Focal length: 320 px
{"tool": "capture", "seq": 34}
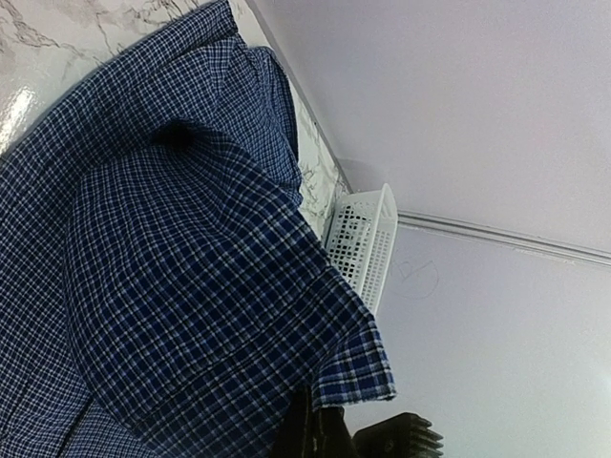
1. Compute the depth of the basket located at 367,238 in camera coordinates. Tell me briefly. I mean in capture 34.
It's roughly 0.607 m from the lens.
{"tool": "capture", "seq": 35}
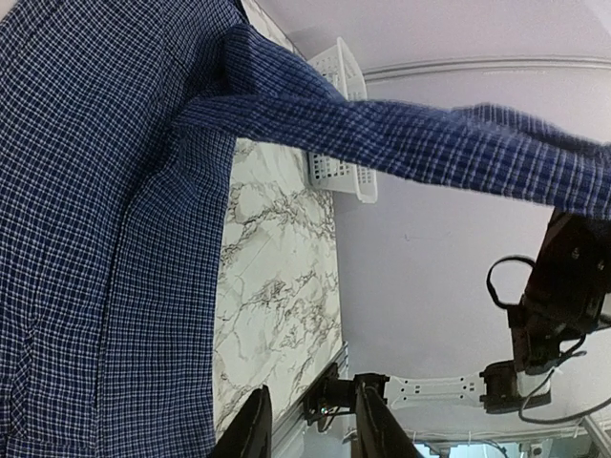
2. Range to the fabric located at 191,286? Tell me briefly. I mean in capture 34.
About 0.112 m from the camera.
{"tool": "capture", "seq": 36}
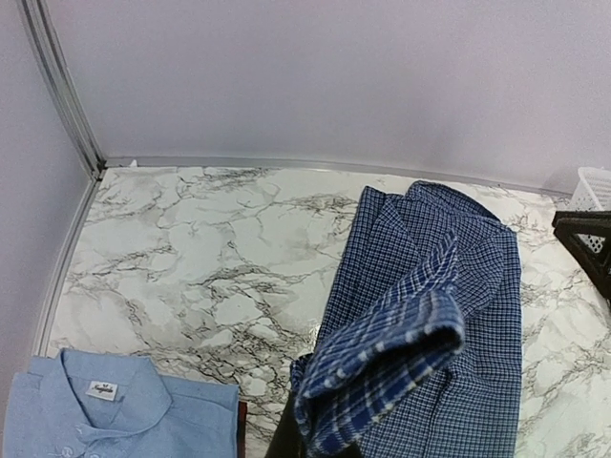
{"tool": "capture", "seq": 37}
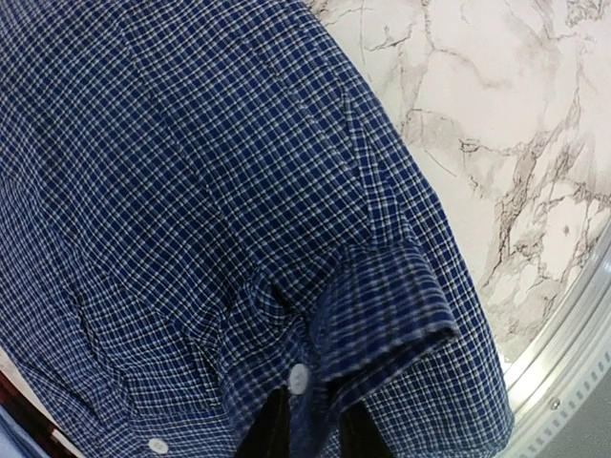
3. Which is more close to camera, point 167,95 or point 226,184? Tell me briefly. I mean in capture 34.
Point 226,184 is in front.
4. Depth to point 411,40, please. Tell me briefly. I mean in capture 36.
The camera is 0.364 m from point 411,40.
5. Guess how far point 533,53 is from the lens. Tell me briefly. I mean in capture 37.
Roughly 0.151 m.
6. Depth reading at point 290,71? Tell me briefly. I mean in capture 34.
About 0.435 m.
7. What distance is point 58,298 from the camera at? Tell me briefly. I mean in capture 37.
0.146 m from the camera.
